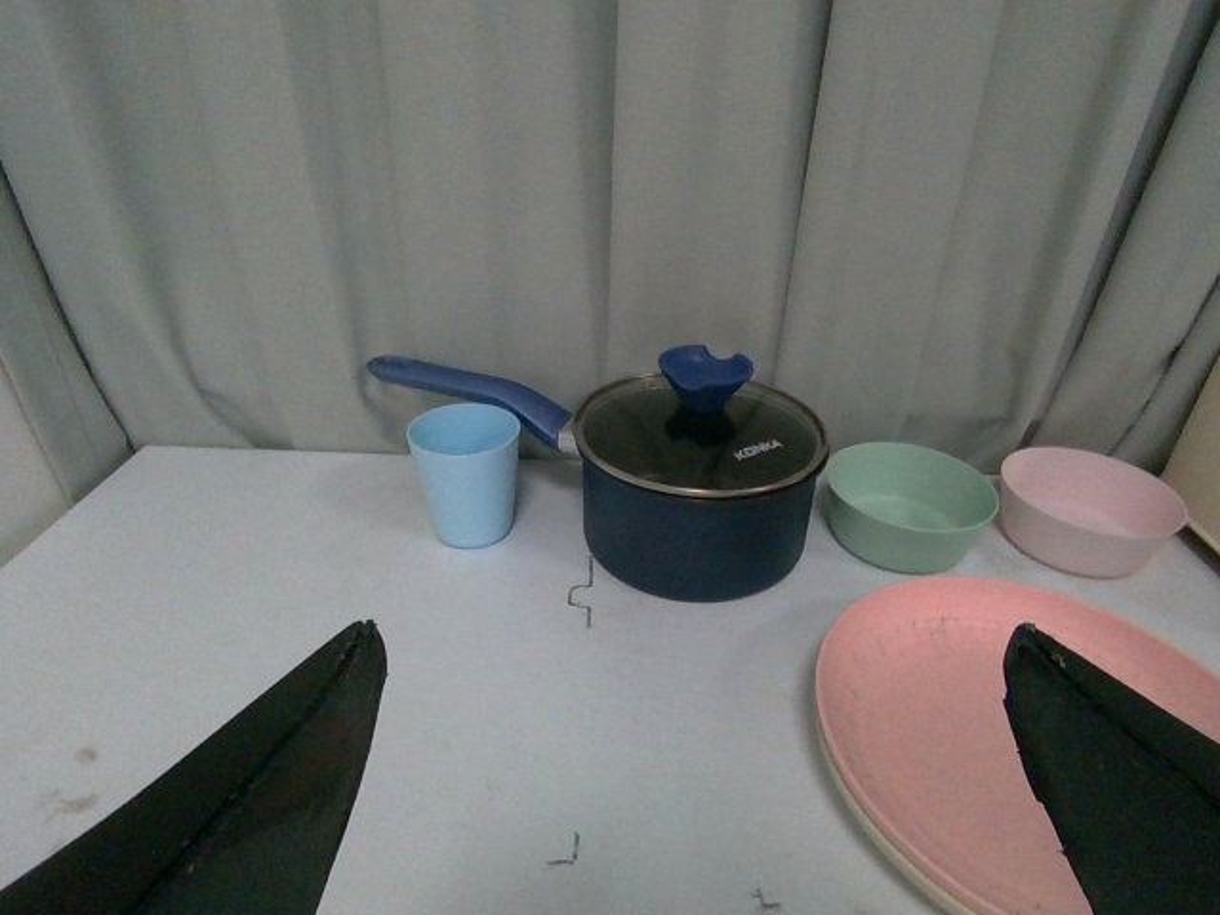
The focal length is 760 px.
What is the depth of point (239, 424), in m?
0.641
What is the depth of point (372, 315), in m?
0.571
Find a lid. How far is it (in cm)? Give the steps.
Pixel: (755, 447)
Opposite edges: (574, 427), (828, 447)
Apparent size = sqrt((828 - 574)^2 + (447 - 427)^2) = 255 px
Actual size: about 16.8 cm
Depth = focal length * actual size / apparent size = 760 * 16.8 / 255 = 50.1 cm
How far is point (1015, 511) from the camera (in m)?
0.546
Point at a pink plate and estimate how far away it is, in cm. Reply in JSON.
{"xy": [908, 685], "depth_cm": 42.7}
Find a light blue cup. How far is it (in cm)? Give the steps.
Pixel: (460, 500)
Opposite edges: (463, 405), (463, 548)
Apparent size = 548 - 405 = 143 px
Actual size: about 10.2 cm
Depth = focal length * actual size / apparent size = 760 * 10.2 / 143 = 54.2 cm
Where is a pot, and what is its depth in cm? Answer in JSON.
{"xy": [675, 433], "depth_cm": 50.0}
